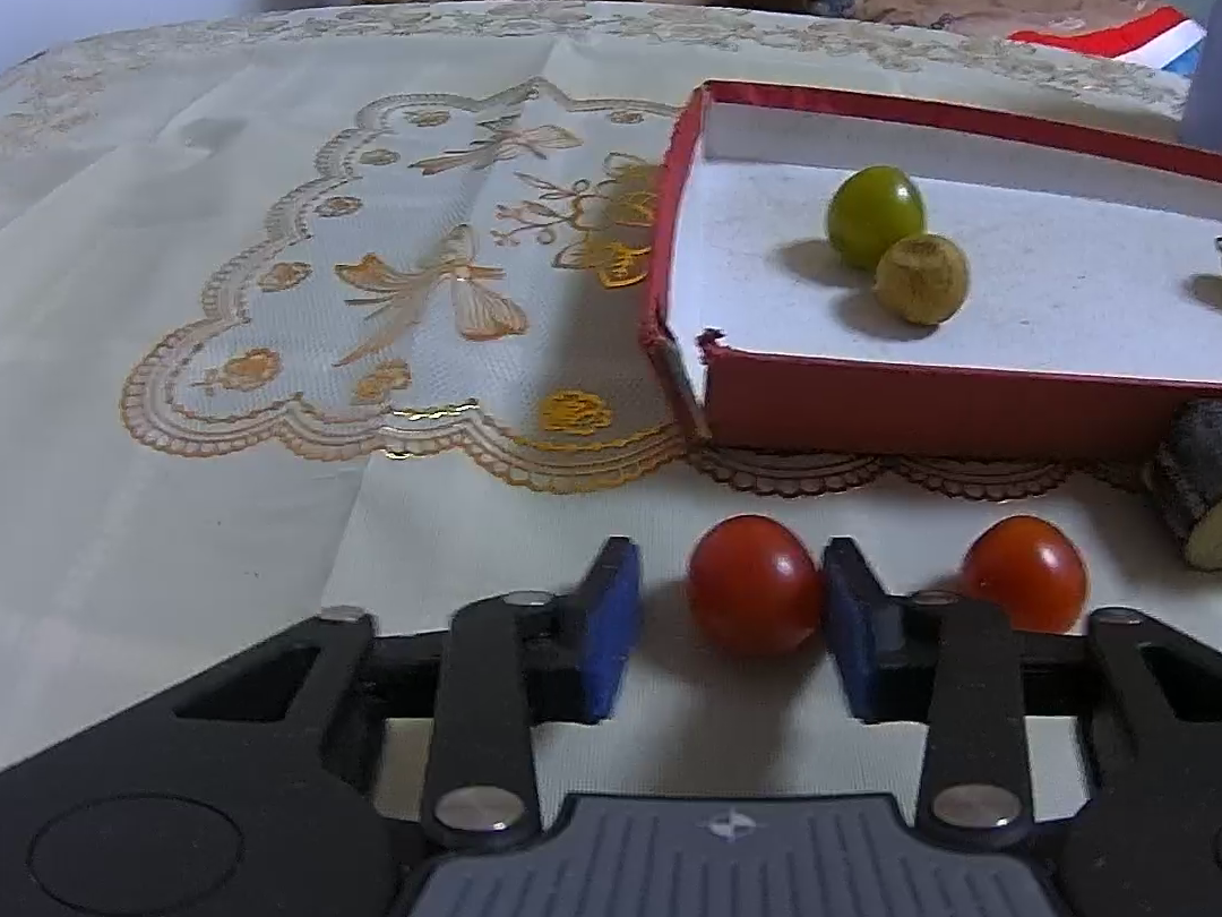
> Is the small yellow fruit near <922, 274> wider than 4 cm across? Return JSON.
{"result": false}
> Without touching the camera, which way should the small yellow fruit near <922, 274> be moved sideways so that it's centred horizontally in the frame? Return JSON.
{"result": "left"}
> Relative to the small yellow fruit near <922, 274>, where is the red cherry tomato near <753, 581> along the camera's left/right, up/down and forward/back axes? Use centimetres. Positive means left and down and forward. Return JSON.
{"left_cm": 5.3, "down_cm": 6.5, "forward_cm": -9.8}
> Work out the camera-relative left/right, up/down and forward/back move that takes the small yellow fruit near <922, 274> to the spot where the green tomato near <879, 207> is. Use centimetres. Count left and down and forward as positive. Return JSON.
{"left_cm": 0.9, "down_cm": -2.3, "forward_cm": 2.1}
